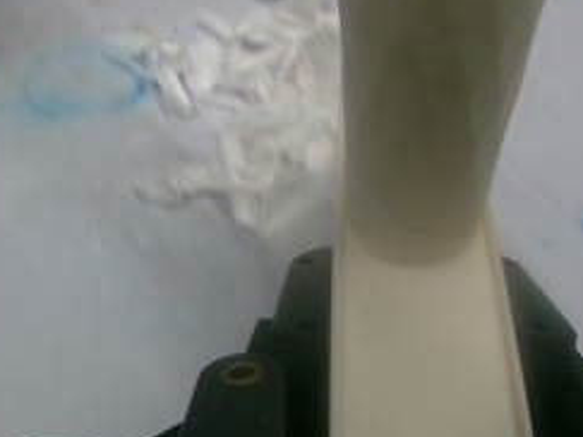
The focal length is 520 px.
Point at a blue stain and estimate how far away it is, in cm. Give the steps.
Position in the image: (77, 85)
Endpoints: (25, 87), (127, 73)
Size in pixels = sqrt((127 - 25)**2 + (87 - 73)**2) = 103 px
Physical size ~ 4.0 cm
Depth = focal length * physical size / size in pixels = 520 * 4.0 / 103 = 20.2 cm
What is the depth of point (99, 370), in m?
0.16
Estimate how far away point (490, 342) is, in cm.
8.1
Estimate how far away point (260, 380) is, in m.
0.07
